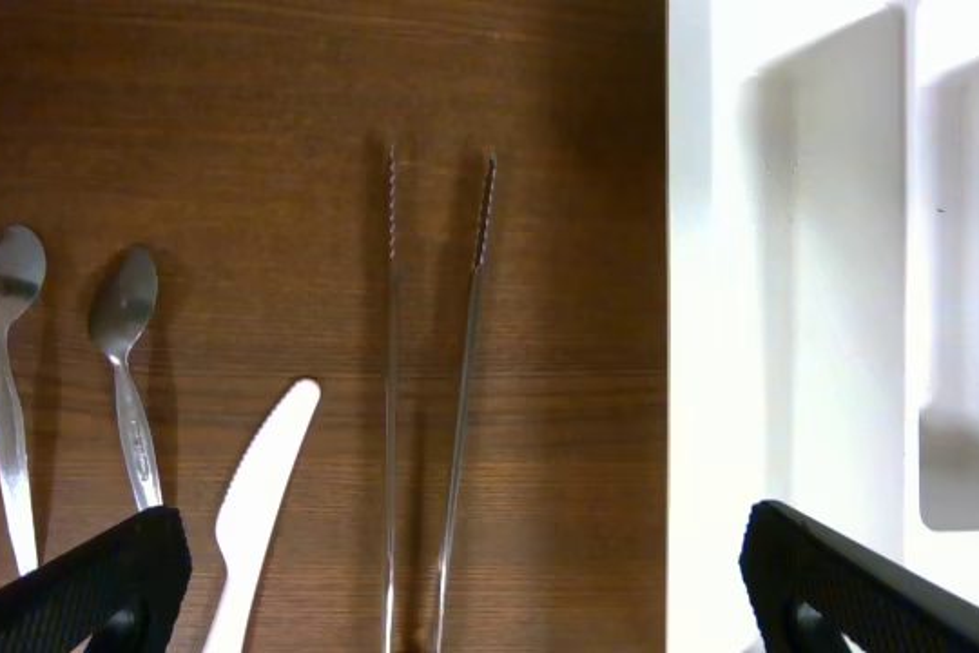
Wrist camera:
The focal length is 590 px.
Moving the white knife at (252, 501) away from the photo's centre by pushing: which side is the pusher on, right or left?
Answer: Right.
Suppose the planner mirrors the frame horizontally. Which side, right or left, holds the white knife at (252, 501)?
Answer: Right.
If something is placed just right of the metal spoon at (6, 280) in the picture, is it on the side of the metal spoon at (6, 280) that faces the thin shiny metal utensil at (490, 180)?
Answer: Yes.
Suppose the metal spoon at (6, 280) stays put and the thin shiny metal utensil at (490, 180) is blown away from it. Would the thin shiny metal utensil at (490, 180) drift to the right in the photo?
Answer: Yes.
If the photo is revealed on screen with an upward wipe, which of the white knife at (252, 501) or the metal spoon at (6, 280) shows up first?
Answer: The white knife.
